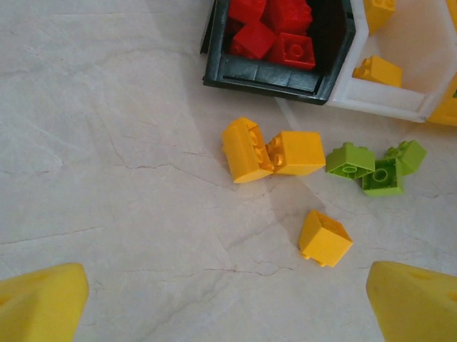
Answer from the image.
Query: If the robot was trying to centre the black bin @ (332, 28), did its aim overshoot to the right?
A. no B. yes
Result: A. no
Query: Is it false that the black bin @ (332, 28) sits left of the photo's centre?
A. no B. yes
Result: B. yes
